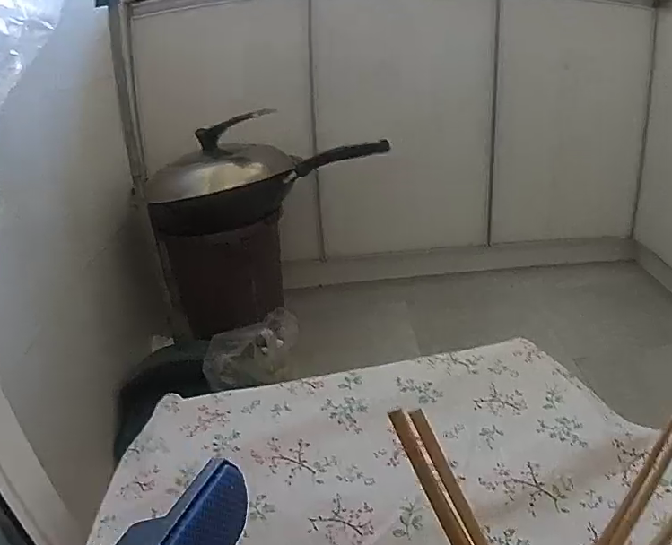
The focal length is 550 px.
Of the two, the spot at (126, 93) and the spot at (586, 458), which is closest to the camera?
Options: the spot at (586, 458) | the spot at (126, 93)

the spot at (586, 458)

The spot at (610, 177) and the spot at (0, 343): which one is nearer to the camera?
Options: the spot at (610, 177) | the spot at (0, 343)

the spot at (0, 343)

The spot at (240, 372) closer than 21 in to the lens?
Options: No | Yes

No

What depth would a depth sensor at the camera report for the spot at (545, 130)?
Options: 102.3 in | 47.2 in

47.2 in

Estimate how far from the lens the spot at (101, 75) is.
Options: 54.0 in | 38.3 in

38.3 in

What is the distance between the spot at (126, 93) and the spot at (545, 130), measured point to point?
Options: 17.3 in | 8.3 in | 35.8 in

35.8 in

